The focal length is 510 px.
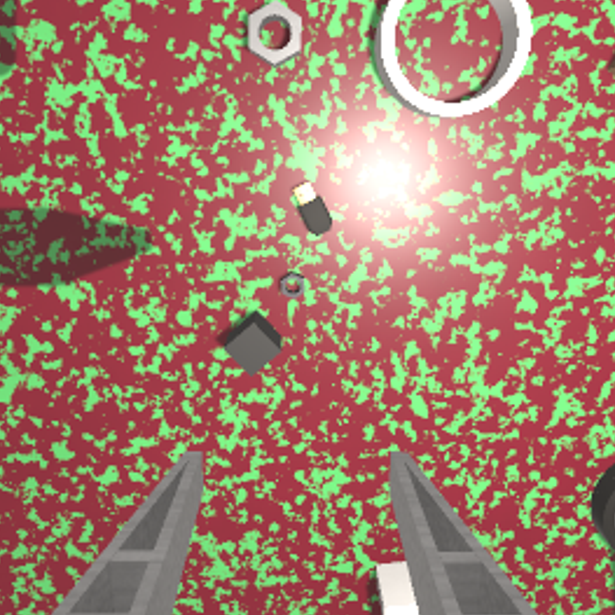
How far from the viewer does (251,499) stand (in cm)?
41.7

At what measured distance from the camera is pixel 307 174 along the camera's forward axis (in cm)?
33.9

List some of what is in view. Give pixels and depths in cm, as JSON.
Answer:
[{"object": "USB stick", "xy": [312, 209], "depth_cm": 33.9}, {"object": "nut", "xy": [286, 279], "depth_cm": 35.3}, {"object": "block", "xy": [253, 342], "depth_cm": 34.6}]

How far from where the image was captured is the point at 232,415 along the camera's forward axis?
1.293 ft

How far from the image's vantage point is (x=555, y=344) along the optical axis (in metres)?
0.385

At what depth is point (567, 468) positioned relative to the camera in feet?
1.371

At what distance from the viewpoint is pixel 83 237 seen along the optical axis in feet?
1.141
